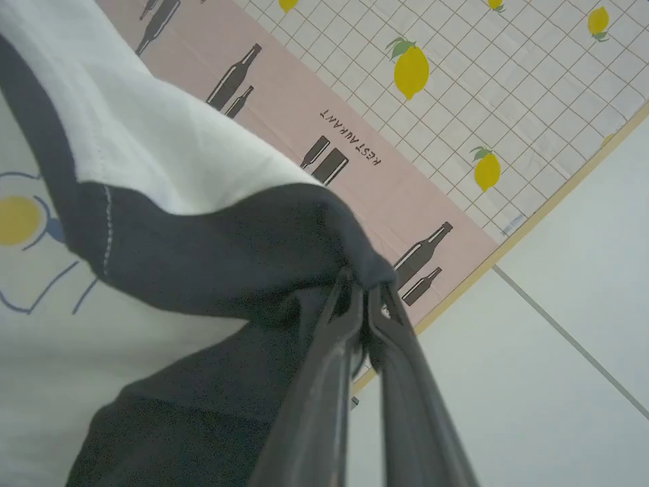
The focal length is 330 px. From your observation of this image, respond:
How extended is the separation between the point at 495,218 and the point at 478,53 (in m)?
0.34

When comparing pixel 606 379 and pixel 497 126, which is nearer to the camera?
pixel 497 126

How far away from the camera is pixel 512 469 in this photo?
80.9 centimetres

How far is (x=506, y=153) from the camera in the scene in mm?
641

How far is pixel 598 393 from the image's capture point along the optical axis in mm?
741

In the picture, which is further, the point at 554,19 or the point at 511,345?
the point at 511,345

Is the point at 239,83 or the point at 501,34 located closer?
the point at 501,34

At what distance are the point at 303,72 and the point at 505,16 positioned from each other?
0.43 meters

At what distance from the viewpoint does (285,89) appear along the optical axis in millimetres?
767

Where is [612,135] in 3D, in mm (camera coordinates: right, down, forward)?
(548, -207, 577)

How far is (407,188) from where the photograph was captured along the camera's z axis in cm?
70.1

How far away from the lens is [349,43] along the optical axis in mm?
718

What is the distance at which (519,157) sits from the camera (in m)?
0.63

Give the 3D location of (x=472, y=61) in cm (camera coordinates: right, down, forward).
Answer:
(30.2, -37.0, 64.6)

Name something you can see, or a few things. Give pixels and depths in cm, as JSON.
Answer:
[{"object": "pale floor", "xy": [630, 304], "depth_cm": 71.5}]

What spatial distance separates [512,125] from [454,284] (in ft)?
1.12

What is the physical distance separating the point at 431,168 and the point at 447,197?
7.2 centimetres

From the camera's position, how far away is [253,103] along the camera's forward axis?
0.79 m
